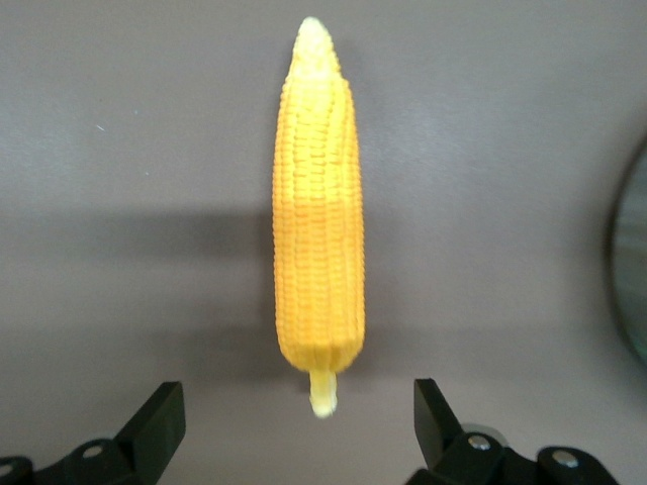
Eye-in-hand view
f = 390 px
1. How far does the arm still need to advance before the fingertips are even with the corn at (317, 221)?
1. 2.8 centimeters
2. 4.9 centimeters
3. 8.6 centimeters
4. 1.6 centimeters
1.
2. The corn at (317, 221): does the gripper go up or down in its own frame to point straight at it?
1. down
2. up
2.
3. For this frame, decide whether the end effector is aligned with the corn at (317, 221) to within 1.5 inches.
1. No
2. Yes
1.
